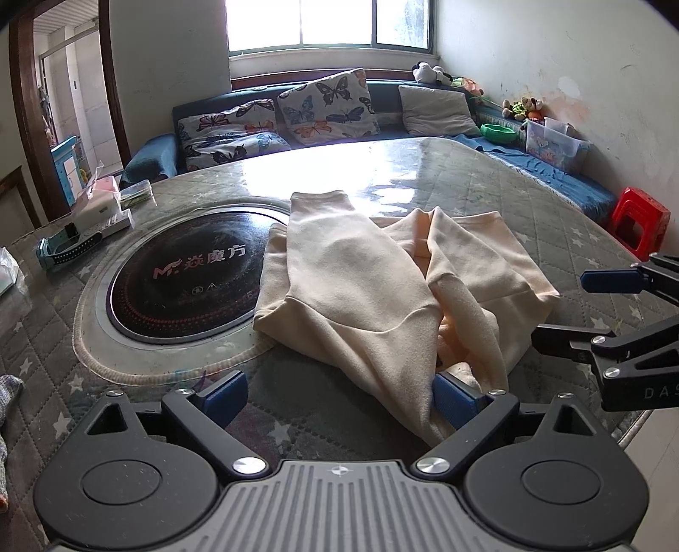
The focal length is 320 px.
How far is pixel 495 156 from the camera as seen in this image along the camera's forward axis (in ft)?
5.269

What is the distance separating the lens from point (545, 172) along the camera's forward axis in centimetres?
146.9

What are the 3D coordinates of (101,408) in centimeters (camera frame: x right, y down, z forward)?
(-7.4, 3.4, 7.2)

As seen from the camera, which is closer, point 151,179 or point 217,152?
point 151,179

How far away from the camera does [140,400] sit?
0.201m

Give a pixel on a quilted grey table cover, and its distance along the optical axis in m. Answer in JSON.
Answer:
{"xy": [573, 238], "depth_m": 0.364}

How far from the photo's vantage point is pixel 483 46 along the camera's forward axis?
6.202 feet

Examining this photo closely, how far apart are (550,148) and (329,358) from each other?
214.5 cm

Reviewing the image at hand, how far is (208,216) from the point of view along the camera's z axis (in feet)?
1.366

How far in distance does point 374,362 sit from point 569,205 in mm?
516

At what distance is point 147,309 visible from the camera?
27.9 cm

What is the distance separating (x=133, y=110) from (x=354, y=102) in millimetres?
1521

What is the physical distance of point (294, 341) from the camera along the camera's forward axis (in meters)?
0.229

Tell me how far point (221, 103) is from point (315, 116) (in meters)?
0.628

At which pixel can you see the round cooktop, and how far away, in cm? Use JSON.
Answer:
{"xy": [187, 272], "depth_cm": 32.2}

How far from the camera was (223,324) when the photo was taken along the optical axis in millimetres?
264

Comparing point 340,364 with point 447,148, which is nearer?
point 340,364

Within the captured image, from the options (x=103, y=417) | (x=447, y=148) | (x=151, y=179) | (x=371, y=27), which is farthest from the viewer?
(x=371, y=27)

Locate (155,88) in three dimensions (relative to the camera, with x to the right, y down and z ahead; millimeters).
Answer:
(-1235, -1388, 1468)
